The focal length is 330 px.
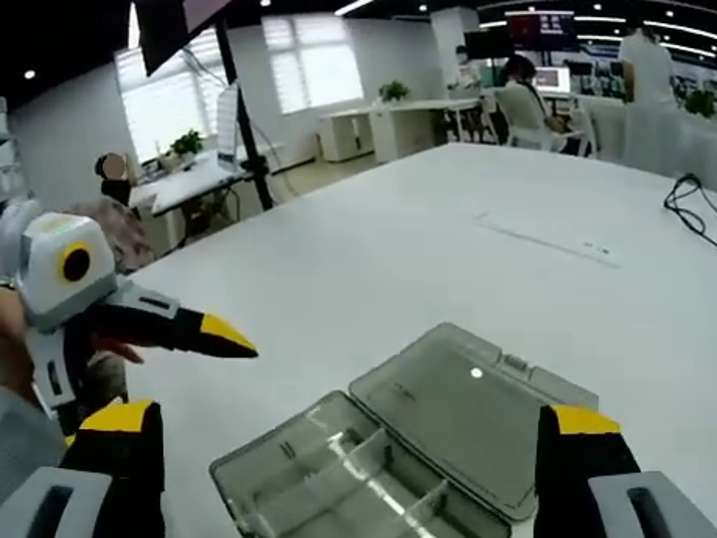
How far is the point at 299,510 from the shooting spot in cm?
18.3

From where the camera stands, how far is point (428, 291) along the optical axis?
0.391m

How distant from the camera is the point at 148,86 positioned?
3306 mm

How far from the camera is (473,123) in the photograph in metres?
3.514

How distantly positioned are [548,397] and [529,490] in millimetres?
80

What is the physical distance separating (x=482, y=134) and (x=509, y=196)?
11.410 feet

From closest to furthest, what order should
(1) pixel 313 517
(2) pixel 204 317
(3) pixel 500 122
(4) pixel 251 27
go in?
(1) pixel 313 517
(2) pixel 204 317
(3) pixel 500 122
(4) pixel 251 27

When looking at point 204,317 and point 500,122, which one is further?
point 500,122

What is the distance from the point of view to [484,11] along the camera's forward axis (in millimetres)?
3831

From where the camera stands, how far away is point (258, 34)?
12.527 ft

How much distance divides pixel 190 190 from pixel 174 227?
161.0 centimetres

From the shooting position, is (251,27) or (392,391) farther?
(251,27)

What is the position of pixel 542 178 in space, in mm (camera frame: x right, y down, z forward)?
(443, -217, 684)

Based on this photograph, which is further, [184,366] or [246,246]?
[246,246]

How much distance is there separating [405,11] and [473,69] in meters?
2.556

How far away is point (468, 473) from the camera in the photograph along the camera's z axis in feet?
0.551

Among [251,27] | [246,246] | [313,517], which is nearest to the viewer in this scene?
[313,517]

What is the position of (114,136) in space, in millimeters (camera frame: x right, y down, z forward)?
(-3308, -1794, 3292)

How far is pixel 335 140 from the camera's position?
449.6cm

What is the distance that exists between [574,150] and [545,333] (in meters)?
2.024

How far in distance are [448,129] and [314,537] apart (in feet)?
13.645

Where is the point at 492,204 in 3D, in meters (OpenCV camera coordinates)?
(0.257, -0.123, 0.587)

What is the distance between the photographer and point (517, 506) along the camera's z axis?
0.448 ft
